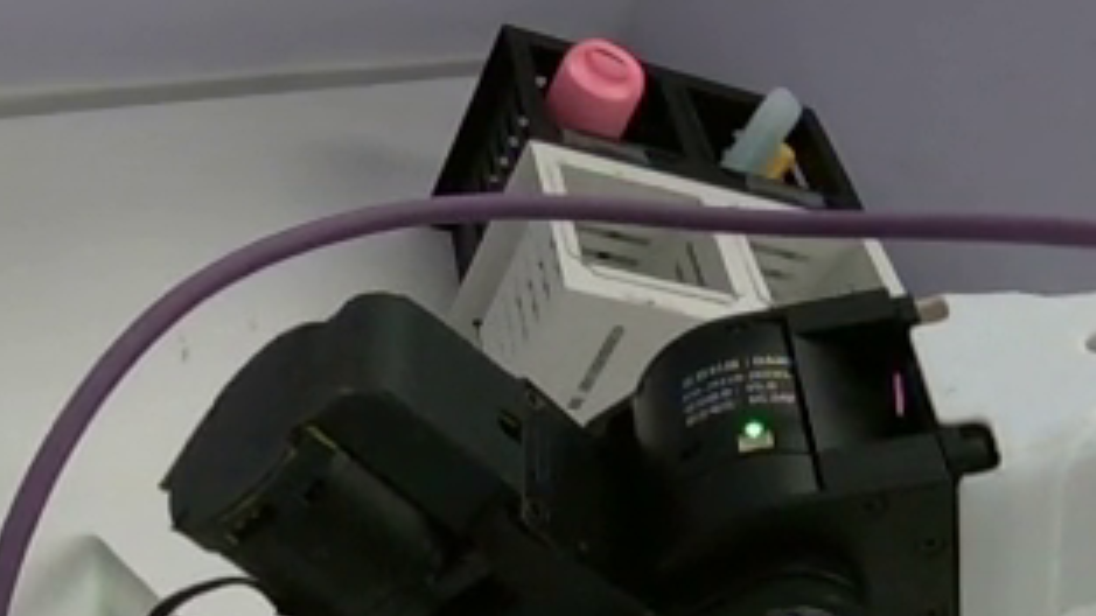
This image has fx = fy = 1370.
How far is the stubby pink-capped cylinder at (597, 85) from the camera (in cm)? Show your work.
True size ≈ 4.6 cm
Endpoints: (574, 132), (616, 47)
Size in the image = √((616 − 574)² + (132 − 47)²) = 95 px
Distance from the camera = focal length × true size / size in the image = 1370 × 4.6 / 95 = 66.3 cm
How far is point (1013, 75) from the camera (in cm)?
83.3
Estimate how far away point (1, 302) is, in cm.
63.6
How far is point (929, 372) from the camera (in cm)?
28.9
